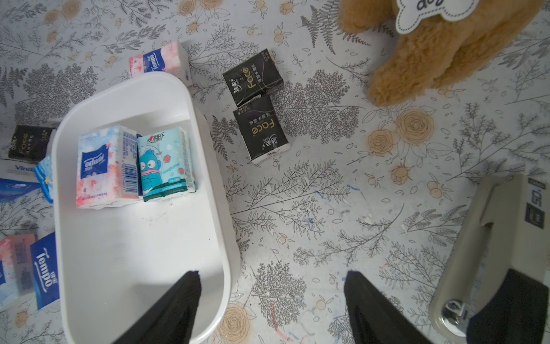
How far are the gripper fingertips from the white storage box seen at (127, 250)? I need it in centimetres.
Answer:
It measures 23.4 centimetres.
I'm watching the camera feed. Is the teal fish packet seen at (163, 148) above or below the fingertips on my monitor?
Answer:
The teal fish packet seen at (163, 148) appears above the fingertips in the camera image.
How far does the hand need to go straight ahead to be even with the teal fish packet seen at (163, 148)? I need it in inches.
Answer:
5.7 inches ahead.
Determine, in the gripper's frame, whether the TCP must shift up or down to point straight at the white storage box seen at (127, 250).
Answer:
You'd move down.
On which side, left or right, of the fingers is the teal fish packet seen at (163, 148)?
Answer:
I'd say left.
